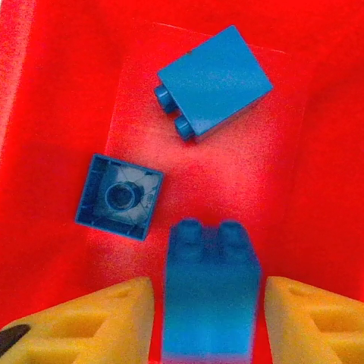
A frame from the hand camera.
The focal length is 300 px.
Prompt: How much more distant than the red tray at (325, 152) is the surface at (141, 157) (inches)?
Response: 1.3

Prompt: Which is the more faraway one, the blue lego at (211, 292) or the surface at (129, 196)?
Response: surface at (129, 196)

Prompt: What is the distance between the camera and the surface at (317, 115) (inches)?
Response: 5.3

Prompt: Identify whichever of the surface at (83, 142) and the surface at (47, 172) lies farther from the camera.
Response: surface at (83, 142)

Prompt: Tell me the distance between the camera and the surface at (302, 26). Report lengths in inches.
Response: 4.9

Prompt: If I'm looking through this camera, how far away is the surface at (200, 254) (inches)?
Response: 3.6

